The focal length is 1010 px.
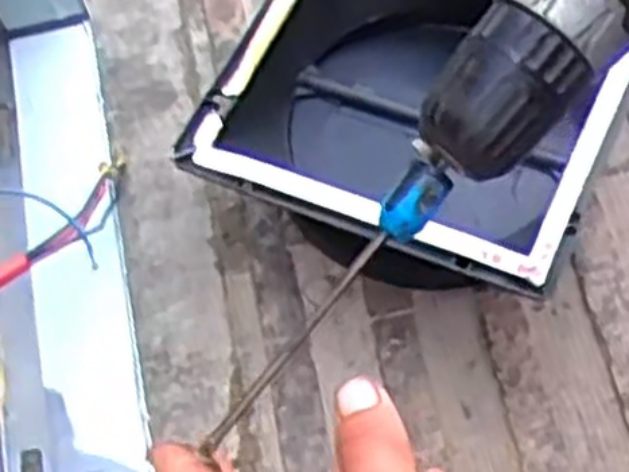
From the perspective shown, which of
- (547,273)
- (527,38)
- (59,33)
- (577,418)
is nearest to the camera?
(527,38)

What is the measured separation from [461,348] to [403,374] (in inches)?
1.43

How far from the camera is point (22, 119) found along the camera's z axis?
694mm

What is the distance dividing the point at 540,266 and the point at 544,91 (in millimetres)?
184

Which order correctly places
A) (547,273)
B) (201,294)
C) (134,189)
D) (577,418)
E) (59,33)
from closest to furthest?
1. (547,273)
2. (577,418)
3. (201,294)
4. (134,189)
5. (59,33)

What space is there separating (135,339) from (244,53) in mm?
178

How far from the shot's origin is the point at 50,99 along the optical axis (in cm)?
69.8

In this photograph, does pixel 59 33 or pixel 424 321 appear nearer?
pixel 424 321

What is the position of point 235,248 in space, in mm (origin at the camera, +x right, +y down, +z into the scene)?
(-48, 8, 618)

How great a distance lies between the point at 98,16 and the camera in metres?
0.749

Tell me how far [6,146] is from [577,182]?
394 mm

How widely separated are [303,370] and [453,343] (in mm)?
85

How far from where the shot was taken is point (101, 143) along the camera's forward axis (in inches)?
26.68

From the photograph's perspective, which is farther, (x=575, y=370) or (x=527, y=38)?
(x=575, y=370)

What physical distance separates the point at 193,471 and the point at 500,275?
22.7 centimetres

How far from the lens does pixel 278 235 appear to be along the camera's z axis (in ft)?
2.004

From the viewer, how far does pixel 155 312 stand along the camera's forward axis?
2.001ft

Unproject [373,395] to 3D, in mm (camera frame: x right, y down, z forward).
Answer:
(17, 46, 287)

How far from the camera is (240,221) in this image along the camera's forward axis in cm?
62.7

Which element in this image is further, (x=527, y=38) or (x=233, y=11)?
(x=233, y=11)

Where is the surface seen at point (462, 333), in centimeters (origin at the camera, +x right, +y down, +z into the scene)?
(8.3, 5.5, 56.3)

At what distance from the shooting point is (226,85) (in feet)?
1.897

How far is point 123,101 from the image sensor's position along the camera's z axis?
69.6 cm
